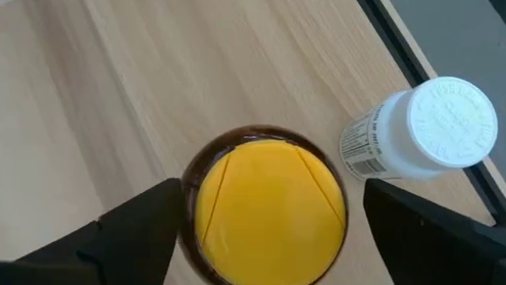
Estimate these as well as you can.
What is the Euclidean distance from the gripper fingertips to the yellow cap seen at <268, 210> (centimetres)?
1.5cm
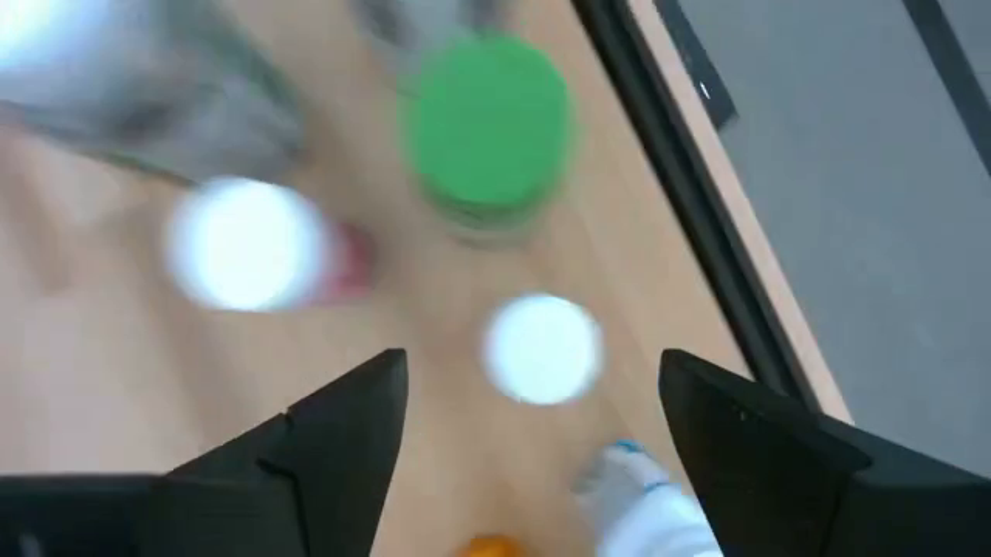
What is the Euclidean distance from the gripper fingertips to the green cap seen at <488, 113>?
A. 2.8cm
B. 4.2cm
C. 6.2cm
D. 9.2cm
C
